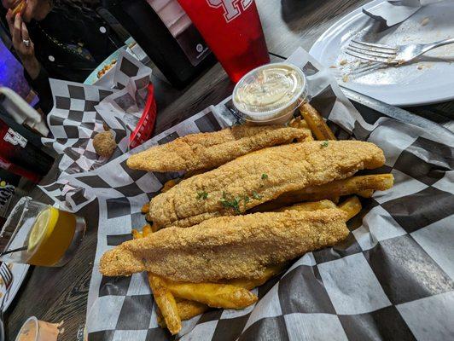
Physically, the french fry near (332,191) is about 12.2cm in length.
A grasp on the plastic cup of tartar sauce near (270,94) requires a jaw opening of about 7.7cm.
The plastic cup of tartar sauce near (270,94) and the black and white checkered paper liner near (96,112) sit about 30.7cm from each other.
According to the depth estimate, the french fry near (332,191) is 33.8cm from the camera.
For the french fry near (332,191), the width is 1.3cm.
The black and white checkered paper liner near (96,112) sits 59.7cm from the camera.
